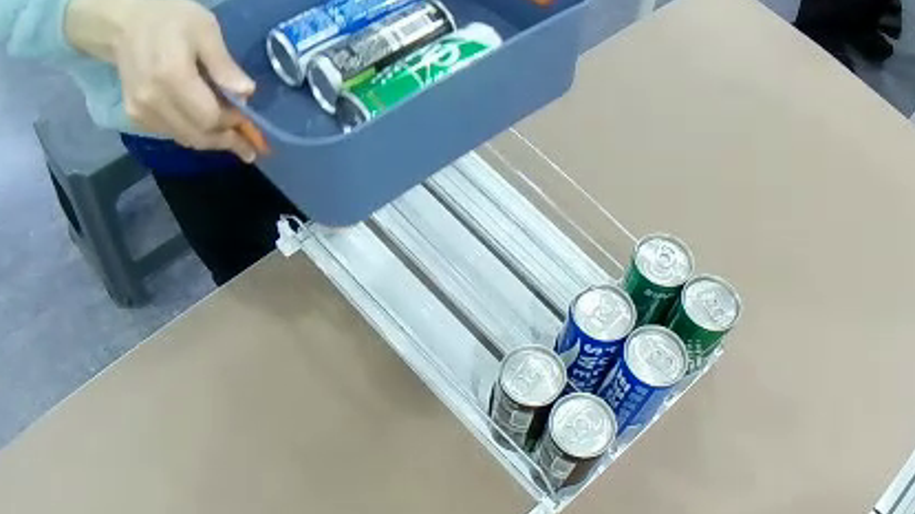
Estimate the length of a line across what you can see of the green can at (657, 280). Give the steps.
Physical size ≈ 4.5 cm
Edges: (630, 266), (678, 292)
Apparent size = √((678 - 630)² + (292 - 266)²) = 55 px
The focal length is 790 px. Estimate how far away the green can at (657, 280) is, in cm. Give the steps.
Depth = focal length × physical size / apparent size = 790 × 4.5 / 55 = 64.6 cm
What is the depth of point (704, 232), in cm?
82.8
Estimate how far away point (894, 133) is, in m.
0.94
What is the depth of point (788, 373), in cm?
76.2
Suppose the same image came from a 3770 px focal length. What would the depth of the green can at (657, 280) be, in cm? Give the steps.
Depth = focal length × physical size / apparent size = 3770 × 4.5 / 55 = 308.5 cm
